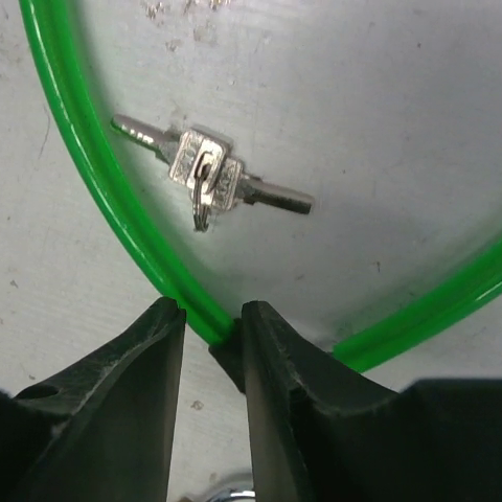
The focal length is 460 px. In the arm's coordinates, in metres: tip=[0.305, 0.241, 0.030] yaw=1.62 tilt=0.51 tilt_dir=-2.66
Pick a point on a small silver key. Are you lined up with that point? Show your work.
Small silver key: pixel (194, 151)
Going straight down, the gripper lands at: (224, 276)
Error right in the image ≈ -0.010 m
Error up in the image ≈ 0.047 m
Image right, in the arm's axes = (cos(yaw), sin(yaw)) = (cos(1.62), sin(1.62)) = (-0.049, 0.999)
Image up, in the arm's axes = (-sin(yaw), cos(yaw)) = (-0.999, -0.049)
Move = error right * image right + error up * image up = -0.010 * (-0.049, 0.999) + 0.047 * (-0.999, -0.049) = (-0.046, -0.012) m
New position = tip + move = (0.305, 0.241) + (-0.046, -0.012) = (0.259, 0.229) m
Distance to move = sqrt((-0.046)^2 + (-0.012)^2) = 0.048 m
Lined up (within 0.02 m)? 0.048 >= 0.02, so no
